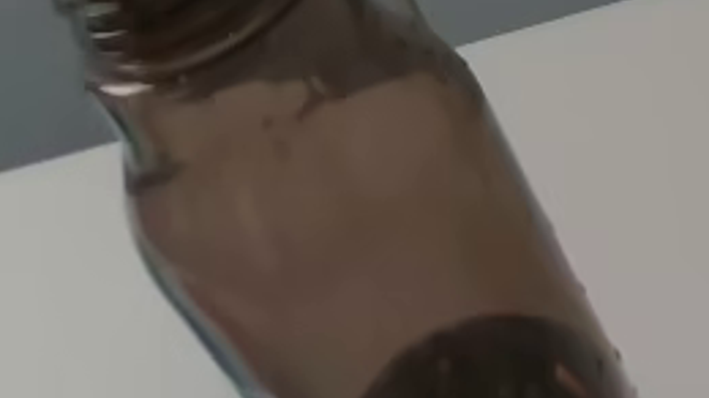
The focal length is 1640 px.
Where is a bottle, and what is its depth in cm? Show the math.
Position in the image: (328, 200)
Endpoints: (240, 389), (549, 231)
Apparent span = √((549 − 240)² + (389 − 231)²) = 347 px
Physical span ≈ 6.0 cm
Depth = focal length × physical span / apparent span = 1640 × 6.0 / 347 = 28.4 cm
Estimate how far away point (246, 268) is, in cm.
26.7
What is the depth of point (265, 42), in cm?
25.3
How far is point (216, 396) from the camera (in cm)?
49.1
